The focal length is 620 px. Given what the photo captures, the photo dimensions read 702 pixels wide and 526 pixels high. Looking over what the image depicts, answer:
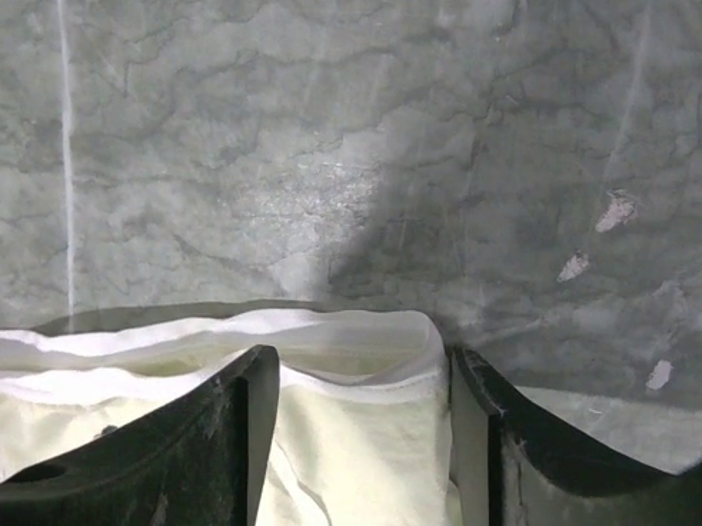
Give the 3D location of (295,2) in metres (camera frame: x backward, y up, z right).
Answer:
(-0.123, 0.051, -0.011)

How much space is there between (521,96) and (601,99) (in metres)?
0.014

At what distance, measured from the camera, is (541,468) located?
0.072 m

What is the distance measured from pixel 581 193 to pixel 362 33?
5.2 cm

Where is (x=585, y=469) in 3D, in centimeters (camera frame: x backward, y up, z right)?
(-7.2, -2.5, 2.8)

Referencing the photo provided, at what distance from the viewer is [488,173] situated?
4.87 inches

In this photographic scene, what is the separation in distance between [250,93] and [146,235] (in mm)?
56

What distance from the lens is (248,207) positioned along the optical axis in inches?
6.00

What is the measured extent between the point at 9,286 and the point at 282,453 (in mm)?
105

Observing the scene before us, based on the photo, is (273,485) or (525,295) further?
(273,485)

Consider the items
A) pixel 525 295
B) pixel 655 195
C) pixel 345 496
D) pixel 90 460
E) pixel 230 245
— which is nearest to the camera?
pixel 90 460

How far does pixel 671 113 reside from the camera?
0.105 metres

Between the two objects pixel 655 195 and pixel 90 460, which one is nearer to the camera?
pixel 90 460

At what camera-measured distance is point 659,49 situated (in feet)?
0.331

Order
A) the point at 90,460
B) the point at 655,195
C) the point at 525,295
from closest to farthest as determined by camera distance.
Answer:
the point at 90,460 < the point at 655,195 < the point at 525,295

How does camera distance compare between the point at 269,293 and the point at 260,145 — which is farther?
the point at 269,293

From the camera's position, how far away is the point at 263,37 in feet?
0.423

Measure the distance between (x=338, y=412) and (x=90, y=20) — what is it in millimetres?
111

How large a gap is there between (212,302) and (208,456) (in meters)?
0.082

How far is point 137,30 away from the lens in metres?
0.140

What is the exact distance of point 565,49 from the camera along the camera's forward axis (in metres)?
0.107

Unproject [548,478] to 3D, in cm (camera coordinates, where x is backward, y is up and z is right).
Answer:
(-6.6, -2.4, 2.2)

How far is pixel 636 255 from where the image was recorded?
0.391 ft
